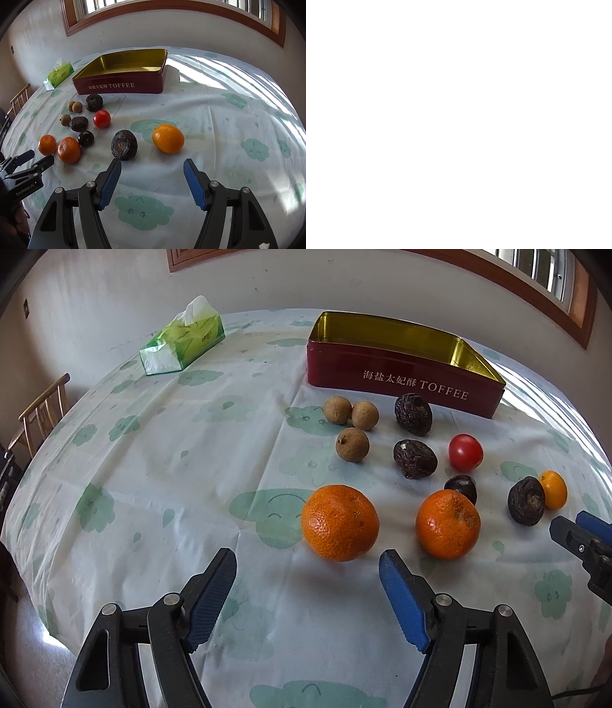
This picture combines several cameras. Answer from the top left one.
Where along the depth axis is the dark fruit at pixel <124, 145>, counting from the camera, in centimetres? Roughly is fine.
About 14 cm from the camera.

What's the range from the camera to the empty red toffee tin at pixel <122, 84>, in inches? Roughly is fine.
It's roughly 9 in from the lens.

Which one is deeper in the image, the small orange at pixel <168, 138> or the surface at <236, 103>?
The surface at <236, 103> sits farther back.

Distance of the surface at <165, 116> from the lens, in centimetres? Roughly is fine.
About 20 cm from the camera.

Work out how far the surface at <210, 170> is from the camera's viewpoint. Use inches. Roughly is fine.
The camera is 5 in from the surface at <210, 170>.

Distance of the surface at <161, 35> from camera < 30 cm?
no

